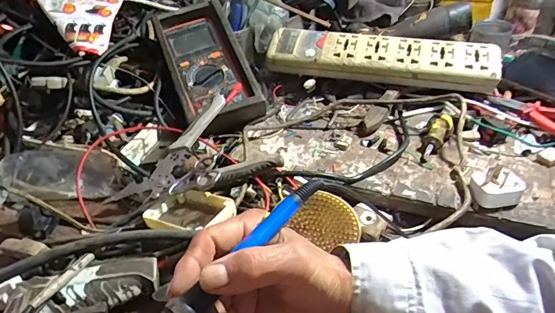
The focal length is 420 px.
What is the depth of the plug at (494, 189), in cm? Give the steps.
Edge pixels: (469, 186), (526, 186)
True span ≈ 6.2 cm
Span in pixels = 526 - 469 = 57 px
Distance from the camera = focal length · true span / span in pixels = 420 · 6.2 / 57 = 45.7 cm
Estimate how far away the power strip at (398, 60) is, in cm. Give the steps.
Edge pixels: (266, 51), (501, 69)
True span ≈ 36.3 cm
Span in pixels = √((501 - 266)² + (69 - 51)²) = 236 px
Distance from the camera = focal length · true span / span in pixels = 420 · 36.3 / 236 = 64.6 cm
